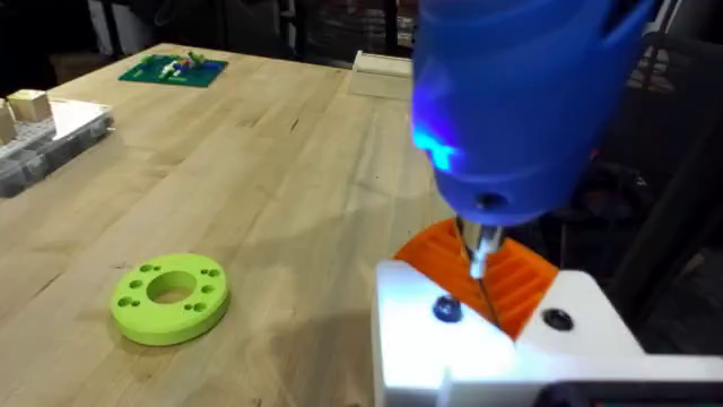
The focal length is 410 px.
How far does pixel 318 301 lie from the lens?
36.0 centimetres

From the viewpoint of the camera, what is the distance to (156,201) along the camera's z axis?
0.446 m

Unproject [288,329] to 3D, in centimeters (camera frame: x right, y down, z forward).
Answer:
(-5.6, 9.8, 33.2)

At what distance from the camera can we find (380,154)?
57.7cm

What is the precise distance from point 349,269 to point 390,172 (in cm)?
19.0

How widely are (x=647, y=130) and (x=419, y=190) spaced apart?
752 mm

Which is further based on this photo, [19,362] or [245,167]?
[245,167]

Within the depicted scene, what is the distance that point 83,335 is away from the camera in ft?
1.013

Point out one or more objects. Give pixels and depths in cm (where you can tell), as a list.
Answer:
- lime-green disc (171,296): 34.6 cm
- white block (497,340)

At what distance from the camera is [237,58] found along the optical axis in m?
0.853

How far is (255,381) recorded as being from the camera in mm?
294

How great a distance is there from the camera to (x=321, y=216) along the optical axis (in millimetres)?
456

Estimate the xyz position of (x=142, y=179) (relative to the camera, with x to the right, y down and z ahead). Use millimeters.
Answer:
(-249, -33, 477)

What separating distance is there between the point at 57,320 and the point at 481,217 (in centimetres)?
35.0

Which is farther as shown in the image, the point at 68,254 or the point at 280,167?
the point at 280,167

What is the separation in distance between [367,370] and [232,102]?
0.514 m

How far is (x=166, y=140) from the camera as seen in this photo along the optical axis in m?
0.554

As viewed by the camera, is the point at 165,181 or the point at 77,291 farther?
the point at 165,181
